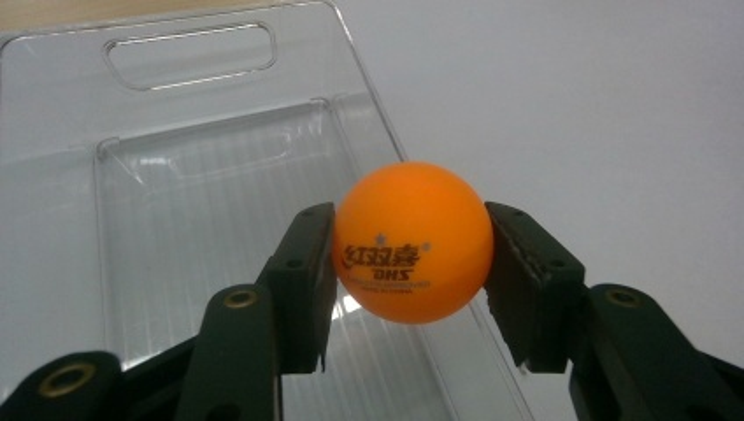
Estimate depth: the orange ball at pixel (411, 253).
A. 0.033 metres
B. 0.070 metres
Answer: B.
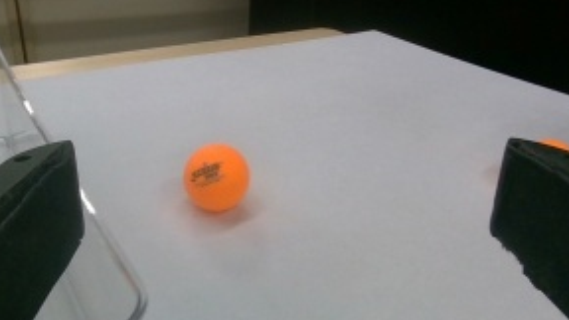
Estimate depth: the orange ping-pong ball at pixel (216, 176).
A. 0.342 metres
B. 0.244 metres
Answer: B.
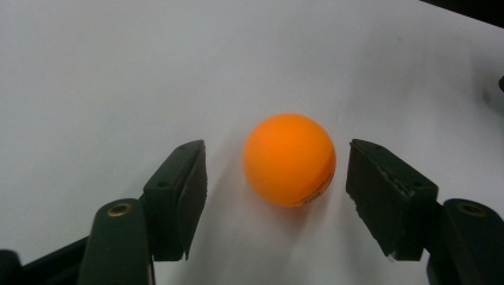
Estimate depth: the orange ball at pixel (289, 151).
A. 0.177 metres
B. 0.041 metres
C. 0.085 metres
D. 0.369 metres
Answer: C.
